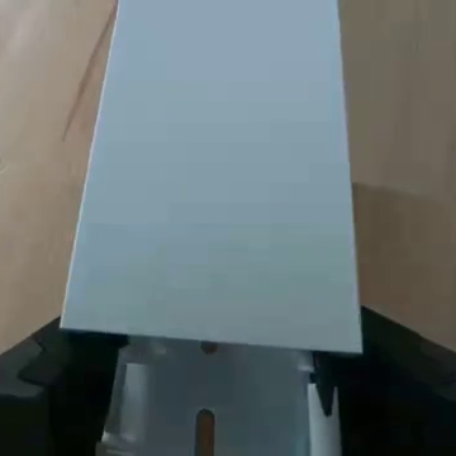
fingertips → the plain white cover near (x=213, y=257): 38 millimeters
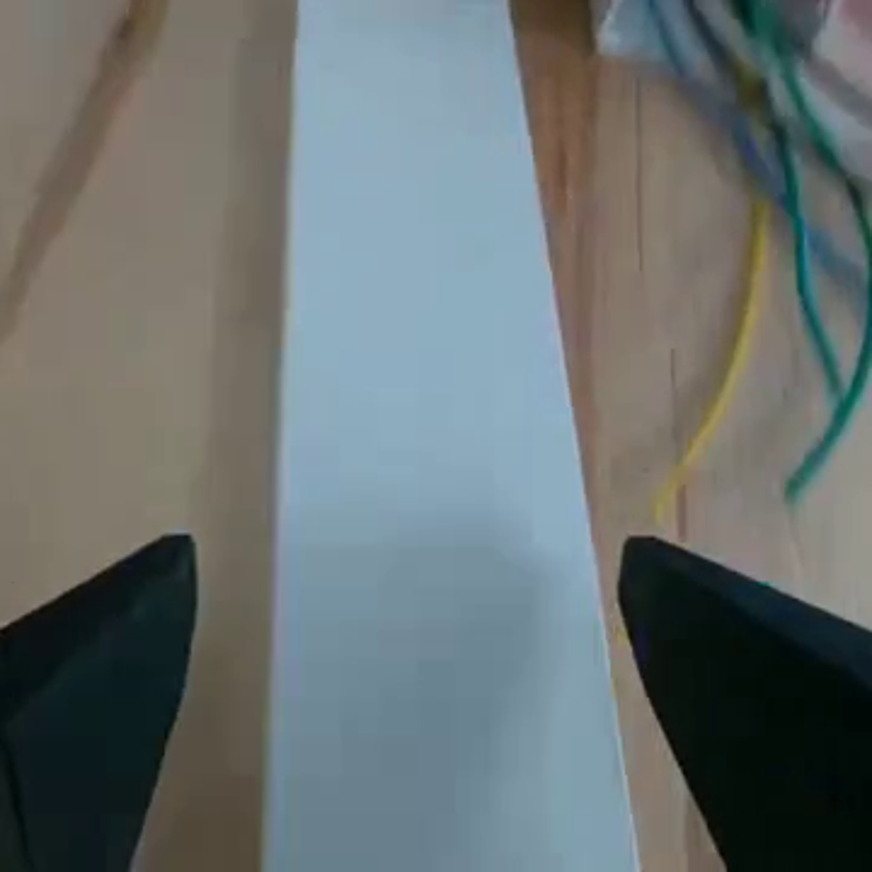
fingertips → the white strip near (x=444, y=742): 26 millimeters
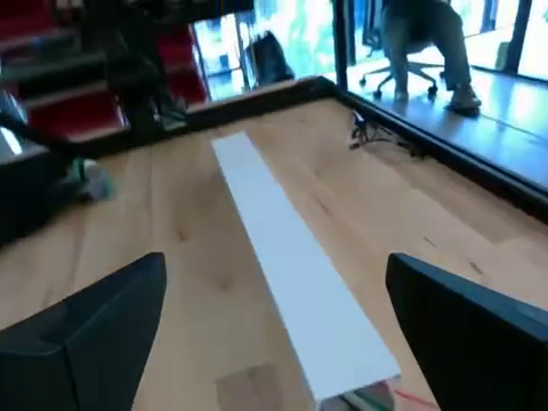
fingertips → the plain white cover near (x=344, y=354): 136 millimeters
